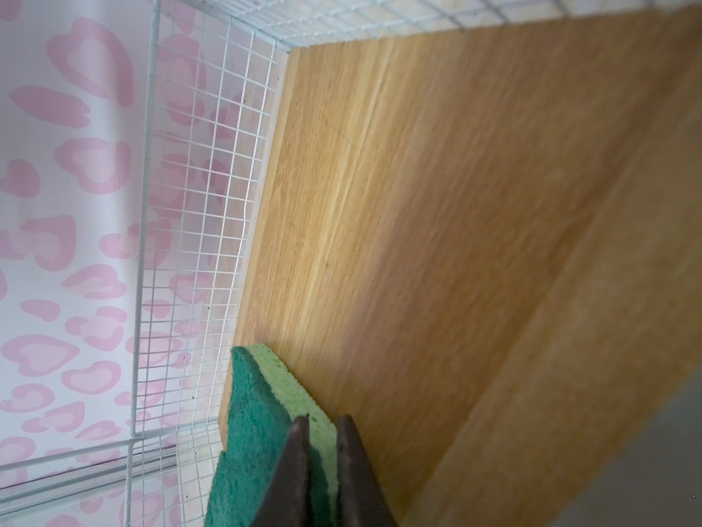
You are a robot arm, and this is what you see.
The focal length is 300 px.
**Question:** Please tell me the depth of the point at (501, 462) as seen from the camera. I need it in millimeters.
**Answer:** Approx. 74 mm.

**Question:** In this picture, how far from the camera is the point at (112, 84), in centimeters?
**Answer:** Approx. 25.7 cm.

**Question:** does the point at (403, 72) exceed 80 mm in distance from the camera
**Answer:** Yes.

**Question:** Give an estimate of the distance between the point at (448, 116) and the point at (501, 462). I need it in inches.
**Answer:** Approx. 3.3 in.

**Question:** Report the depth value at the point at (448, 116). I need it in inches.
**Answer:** Approx. 3.5 in.

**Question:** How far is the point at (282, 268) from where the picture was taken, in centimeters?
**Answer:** Approx. 16.7 cm.

